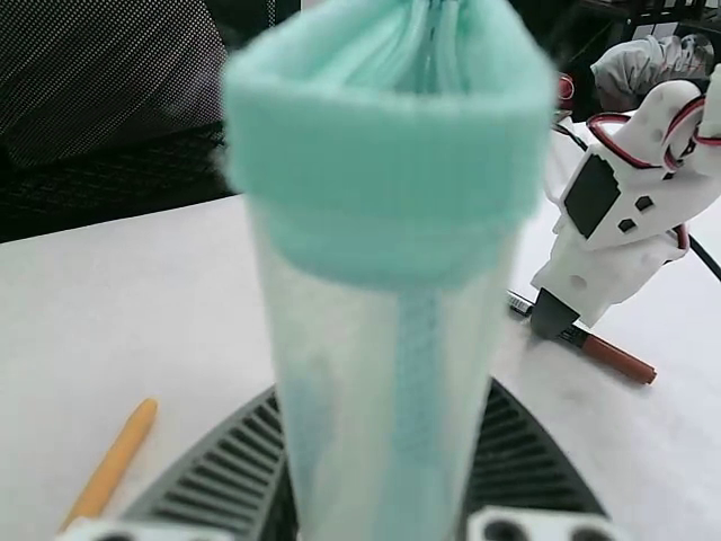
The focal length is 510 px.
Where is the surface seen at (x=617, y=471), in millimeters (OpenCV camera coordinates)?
(129, 100, 257)

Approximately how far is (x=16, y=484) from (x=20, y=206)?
1.722 feet

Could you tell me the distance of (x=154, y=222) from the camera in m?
0.437

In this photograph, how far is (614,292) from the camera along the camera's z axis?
0.943ft

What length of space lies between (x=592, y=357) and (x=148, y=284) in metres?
0.306

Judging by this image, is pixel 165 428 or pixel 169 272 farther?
pixel 169 272

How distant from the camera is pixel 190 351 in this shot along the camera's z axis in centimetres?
31.7

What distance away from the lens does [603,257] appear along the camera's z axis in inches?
11.12

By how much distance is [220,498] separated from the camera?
104 millimetres

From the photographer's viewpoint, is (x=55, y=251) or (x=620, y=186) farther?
(x=55, y=251)

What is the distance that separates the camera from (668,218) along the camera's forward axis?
254 millimetres

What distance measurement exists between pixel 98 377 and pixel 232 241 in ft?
0.496

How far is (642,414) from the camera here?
28.6 cm

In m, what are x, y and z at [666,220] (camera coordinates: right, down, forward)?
(0.152, -0.026, 0.255)

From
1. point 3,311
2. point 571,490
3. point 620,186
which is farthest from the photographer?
point 3,311

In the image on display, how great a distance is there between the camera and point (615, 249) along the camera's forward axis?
27.8 centimetres

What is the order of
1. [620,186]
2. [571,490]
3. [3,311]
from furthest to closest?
[3,311] → [620,186] → [571,490]

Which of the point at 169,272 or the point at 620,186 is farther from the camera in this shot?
the point at 169,272

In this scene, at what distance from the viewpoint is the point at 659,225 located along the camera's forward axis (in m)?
0.257

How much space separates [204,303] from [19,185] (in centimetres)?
47.7

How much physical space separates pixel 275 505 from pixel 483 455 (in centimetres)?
4.9

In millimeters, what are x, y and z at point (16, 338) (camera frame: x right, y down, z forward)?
(-220, 43, 325)

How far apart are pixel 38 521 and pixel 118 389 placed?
77 millimetres
